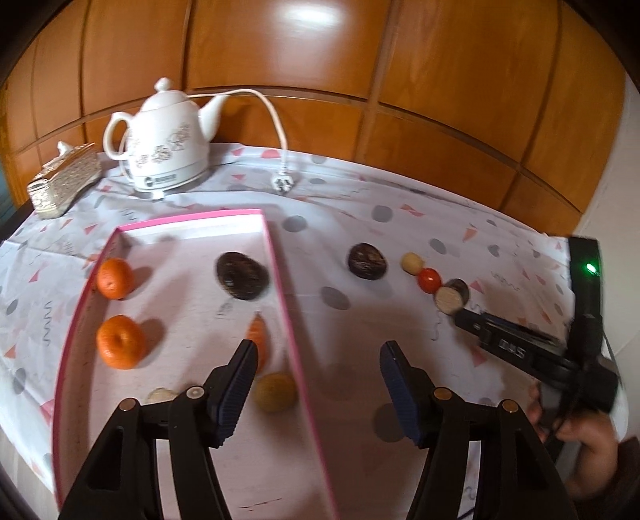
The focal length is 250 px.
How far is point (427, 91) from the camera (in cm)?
32.6
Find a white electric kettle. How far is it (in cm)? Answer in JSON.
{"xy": [172, 132], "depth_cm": 26.6}
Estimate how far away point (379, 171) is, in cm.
44.2
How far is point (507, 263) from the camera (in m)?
0.356
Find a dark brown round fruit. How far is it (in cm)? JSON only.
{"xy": [243, 277], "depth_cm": 19.3}
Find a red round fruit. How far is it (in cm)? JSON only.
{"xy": [430, 280], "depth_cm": 25.5}
